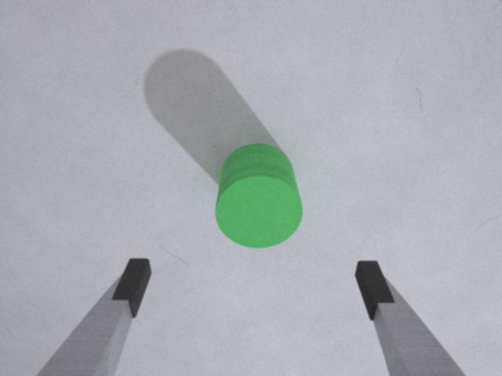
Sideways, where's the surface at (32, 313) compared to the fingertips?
18.1 cm left.
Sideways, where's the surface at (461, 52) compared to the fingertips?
11.2 cm right.
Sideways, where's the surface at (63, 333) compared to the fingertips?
16.2 cm left.
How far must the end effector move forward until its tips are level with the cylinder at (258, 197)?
5.3 cm.
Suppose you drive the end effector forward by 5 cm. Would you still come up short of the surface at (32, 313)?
Yes.
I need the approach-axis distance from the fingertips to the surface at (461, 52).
9.8 cm.
